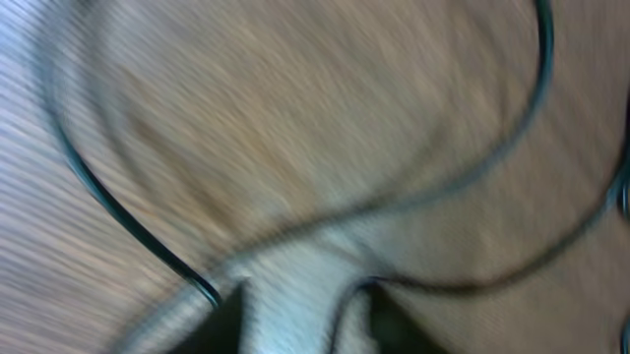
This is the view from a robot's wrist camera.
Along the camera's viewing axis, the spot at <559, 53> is 13.1 centimeters out.
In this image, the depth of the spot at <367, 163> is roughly 12.0 centimeters.
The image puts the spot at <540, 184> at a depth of 14.6 centimeters.
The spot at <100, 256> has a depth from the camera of 10.2 centimeters.
